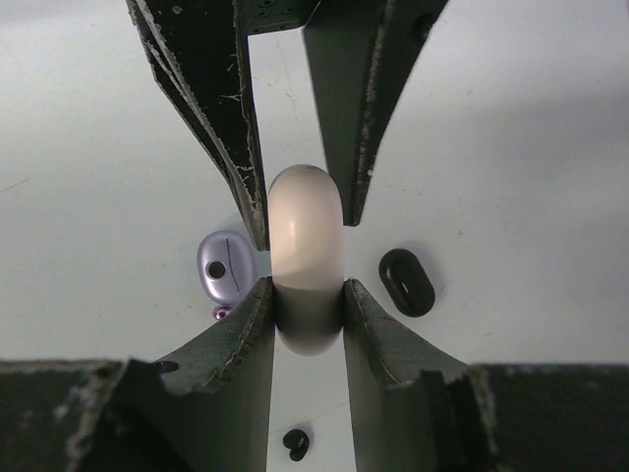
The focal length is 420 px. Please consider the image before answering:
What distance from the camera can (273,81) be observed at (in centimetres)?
39.6

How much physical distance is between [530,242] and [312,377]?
0.260 m

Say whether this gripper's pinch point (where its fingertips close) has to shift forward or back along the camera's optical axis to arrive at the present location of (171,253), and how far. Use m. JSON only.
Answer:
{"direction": "forward", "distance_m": 0.222}

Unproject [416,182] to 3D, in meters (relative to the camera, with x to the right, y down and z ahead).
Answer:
(0.100, -0.053, 0.416)

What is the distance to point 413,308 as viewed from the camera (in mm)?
387

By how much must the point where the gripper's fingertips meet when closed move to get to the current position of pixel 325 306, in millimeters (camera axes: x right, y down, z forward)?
(5, 4, -16)

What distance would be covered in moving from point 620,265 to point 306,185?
1.525 feet

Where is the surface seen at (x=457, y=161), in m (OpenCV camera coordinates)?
(0.143, -0.074, 0.425)

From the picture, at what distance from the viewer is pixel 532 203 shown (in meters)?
0.438

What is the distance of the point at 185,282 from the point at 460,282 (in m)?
0.263

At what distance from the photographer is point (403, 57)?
0.387 ft

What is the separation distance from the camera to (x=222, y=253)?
1.164 feet

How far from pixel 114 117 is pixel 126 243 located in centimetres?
11.1

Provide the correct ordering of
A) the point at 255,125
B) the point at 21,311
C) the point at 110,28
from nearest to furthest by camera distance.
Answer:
the point at 255,125 < the point at 21,311 < the point at 110,28

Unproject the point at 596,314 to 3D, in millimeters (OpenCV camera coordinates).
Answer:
(297, 83, 444)

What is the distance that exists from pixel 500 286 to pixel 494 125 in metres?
0.165

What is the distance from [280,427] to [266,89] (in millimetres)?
310

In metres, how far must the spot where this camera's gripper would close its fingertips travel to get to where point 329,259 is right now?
0.022

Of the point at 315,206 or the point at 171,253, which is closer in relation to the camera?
the point at 315,206

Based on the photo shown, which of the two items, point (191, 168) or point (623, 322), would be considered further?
point (623, 322)

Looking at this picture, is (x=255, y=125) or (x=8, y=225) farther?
(x=8, y=225)

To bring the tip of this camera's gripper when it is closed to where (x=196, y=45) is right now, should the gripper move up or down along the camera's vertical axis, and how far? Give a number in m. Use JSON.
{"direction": "up", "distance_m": 0.061}

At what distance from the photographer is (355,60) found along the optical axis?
12.5 centimetres

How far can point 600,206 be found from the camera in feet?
1.483

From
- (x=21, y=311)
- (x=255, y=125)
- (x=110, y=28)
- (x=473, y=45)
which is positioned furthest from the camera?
(x=473, y=45)

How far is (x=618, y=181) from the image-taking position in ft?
1.501

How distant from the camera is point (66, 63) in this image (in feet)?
1.196
